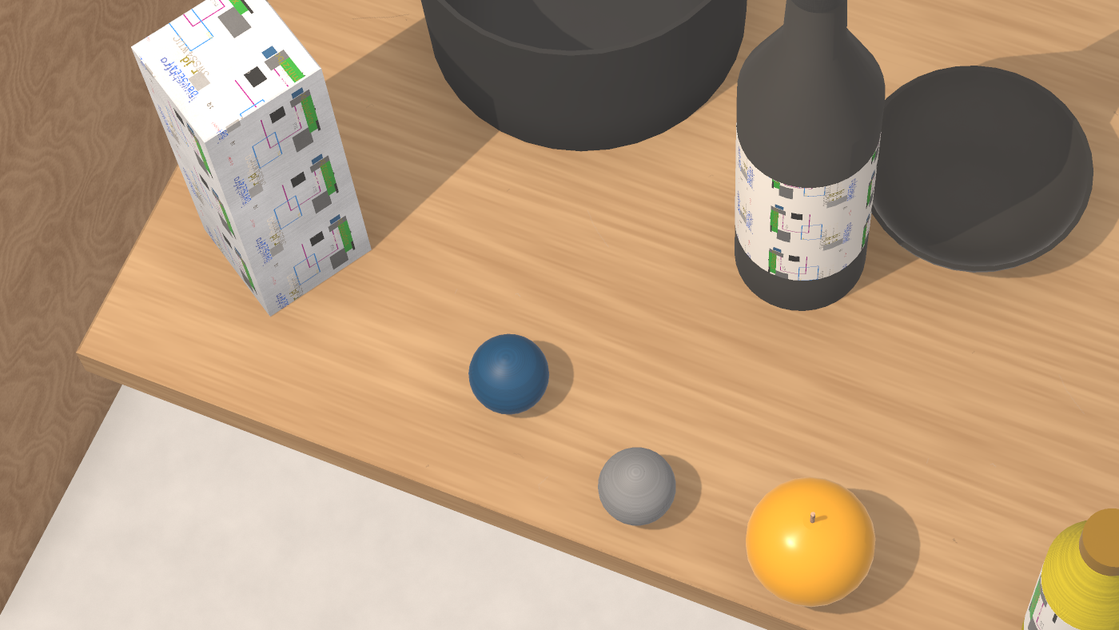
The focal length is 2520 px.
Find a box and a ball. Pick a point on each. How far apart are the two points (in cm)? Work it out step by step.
Box: at (256, 145), depth: about 130.9 cm
Ball: at (508, 374), depth: about 139.3 cm
Offset in the image plane: about 17.7 cm
Depth offset = 139.3 - 130.9 = 8.4 cm
Straight-line distance = sqrt(offset in the image plane^2 + depth offset^2) = sqrt(17.7^2 + 8.4^2) = 19.6 cm
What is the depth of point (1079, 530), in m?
1.25
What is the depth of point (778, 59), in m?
1.25
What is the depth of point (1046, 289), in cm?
144.4
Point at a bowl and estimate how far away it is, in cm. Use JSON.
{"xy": [980, 169], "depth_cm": 147.5}
